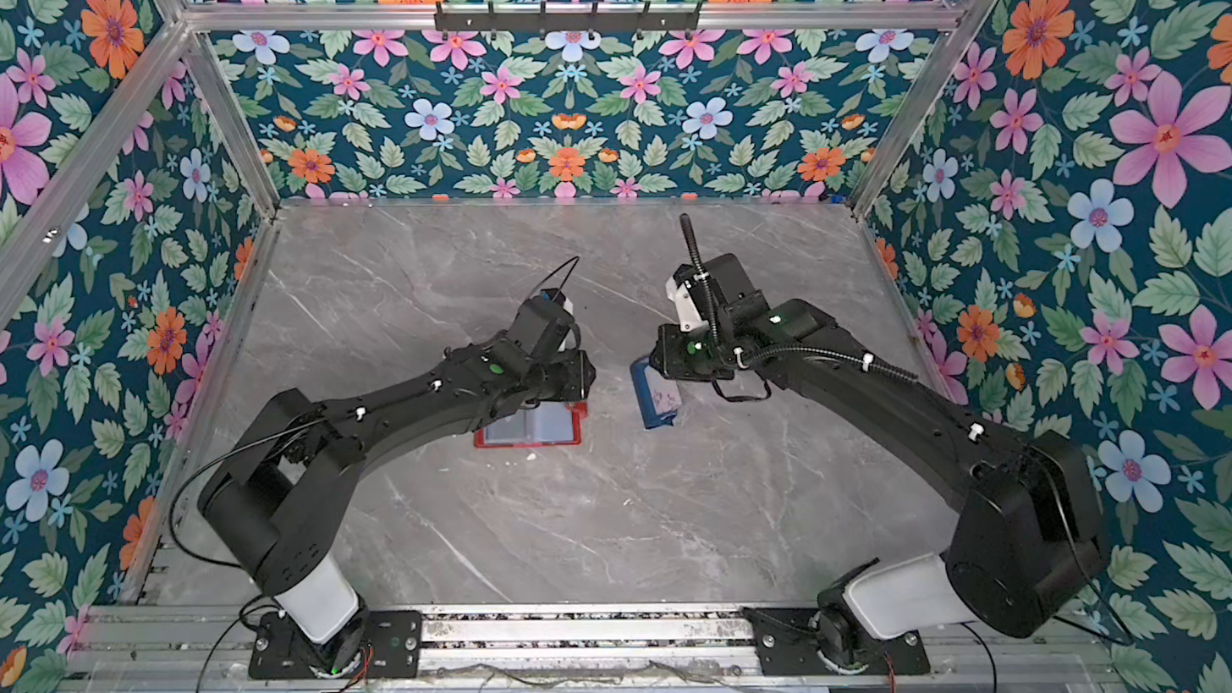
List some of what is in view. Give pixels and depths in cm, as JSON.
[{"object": "black hook rack", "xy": [443, 22], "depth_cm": 93.4}]
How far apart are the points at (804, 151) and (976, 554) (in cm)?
86.0
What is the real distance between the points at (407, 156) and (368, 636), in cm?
79.2
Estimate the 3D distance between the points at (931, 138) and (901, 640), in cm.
77.2
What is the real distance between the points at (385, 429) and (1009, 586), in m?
0.473
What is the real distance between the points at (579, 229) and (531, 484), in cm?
50.4
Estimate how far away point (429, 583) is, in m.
0.809
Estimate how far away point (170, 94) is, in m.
0.968
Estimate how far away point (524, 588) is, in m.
0.804
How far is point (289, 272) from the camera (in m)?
1.135
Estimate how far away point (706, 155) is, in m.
1.191
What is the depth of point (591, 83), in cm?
106.8
